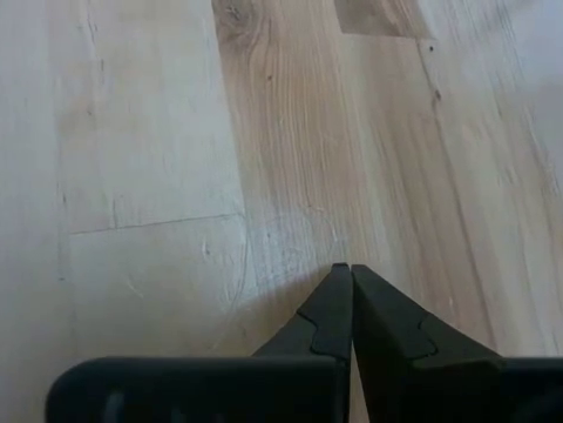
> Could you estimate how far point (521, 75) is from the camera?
0.153 m
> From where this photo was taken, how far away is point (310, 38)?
0.125 m
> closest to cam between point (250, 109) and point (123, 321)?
point (123, 321)
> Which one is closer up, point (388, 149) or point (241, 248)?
point (241, 248)
